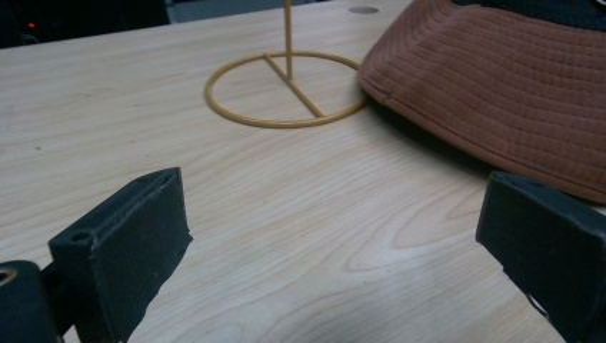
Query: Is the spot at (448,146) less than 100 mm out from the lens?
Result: No
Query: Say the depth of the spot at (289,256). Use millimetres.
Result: 155 mm
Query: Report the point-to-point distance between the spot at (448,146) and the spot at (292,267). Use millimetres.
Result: 147 mm
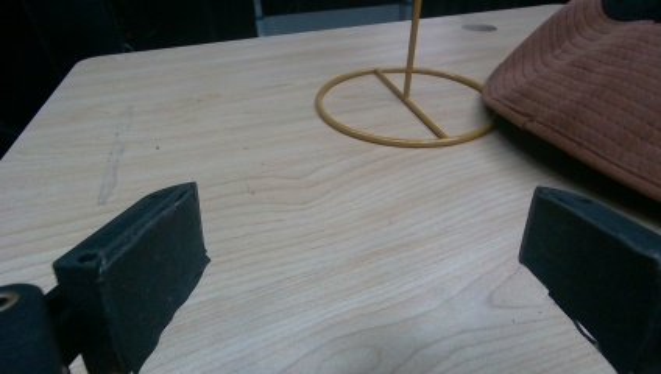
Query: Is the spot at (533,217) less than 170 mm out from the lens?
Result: Yes
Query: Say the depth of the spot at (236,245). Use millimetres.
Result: 175 mm
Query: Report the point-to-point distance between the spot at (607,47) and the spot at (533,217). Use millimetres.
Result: 206 mm
